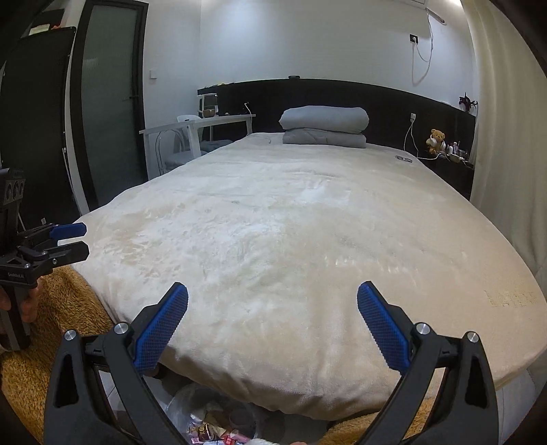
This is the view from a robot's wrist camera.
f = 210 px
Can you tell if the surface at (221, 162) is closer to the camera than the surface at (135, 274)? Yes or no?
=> no
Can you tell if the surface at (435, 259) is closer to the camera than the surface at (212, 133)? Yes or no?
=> yes
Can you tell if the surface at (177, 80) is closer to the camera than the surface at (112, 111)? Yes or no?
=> no
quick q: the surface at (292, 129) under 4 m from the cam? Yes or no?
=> yes
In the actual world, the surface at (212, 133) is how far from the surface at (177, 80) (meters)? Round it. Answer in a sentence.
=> The surface at (177, 80) lies at a distance from the surface at (212, 133) of about 0.76 m.
